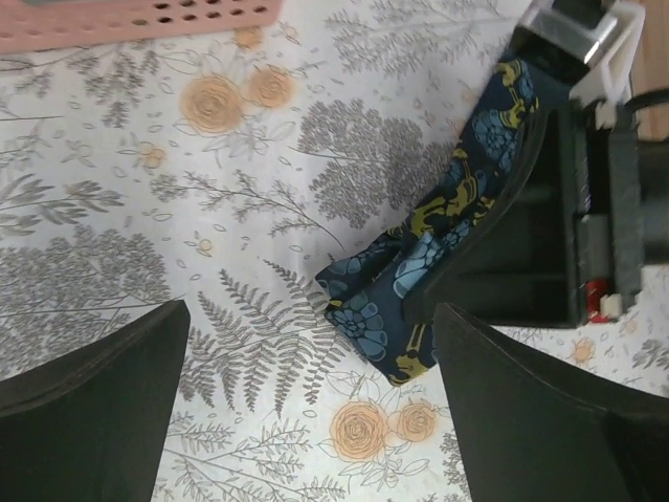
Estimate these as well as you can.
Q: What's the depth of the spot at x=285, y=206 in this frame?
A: 301mm
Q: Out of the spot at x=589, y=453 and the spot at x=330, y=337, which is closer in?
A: the spot at x=589, y=453
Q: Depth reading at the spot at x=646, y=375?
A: 357mm
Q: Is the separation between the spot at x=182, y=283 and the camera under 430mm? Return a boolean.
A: true
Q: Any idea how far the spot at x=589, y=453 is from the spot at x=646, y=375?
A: 363mm
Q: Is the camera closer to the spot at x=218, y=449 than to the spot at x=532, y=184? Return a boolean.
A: false
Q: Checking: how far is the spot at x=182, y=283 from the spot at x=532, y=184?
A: 207mm
